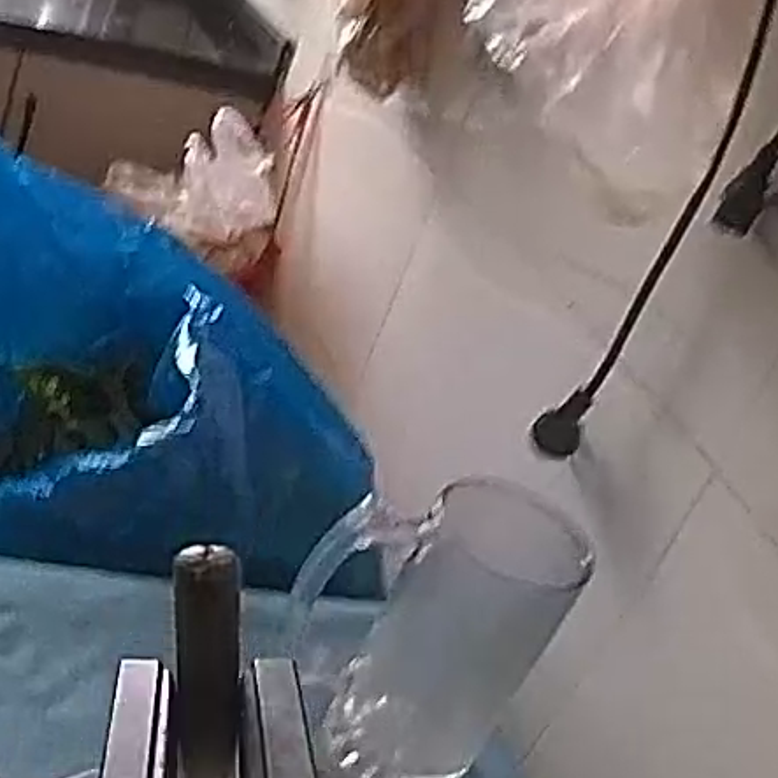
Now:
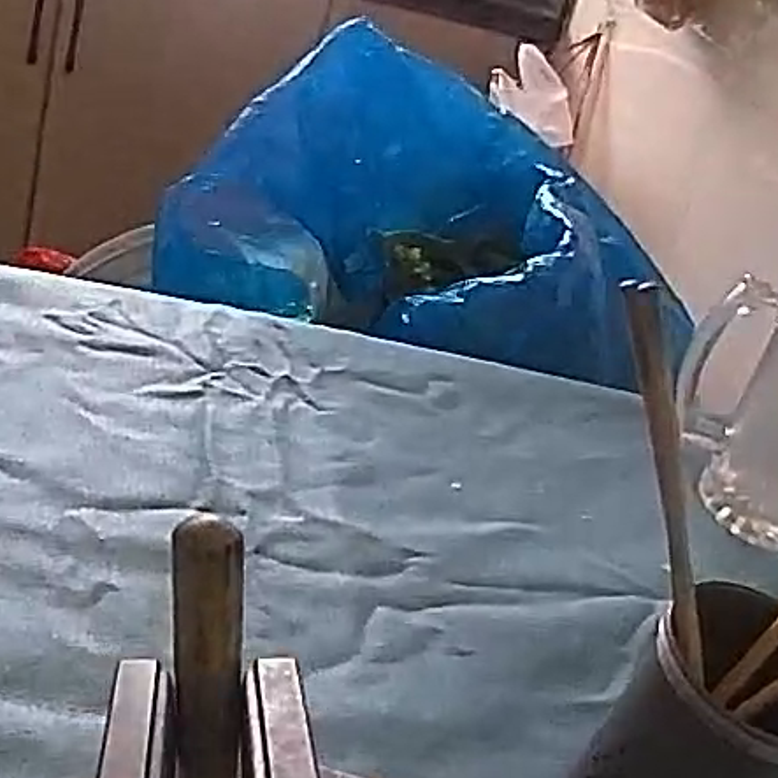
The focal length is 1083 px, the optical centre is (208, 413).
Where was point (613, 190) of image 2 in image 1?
[313, 281]
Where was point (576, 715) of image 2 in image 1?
out of view
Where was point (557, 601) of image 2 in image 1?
out of view
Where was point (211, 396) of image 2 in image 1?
out of view
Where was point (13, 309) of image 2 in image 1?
out of view
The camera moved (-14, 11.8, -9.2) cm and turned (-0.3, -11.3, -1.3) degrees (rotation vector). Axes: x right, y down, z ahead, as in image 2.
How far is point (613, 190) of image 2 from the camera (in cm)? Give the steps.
Same point in image 1: (313, 281)
Lens distortion: too large to triangulate
Depth ~ 124.9 cm
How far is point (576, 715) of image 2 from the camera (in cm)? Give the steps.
Same point in image 1: out of view, so can't triangulate
Depth ~ 44.1 cm
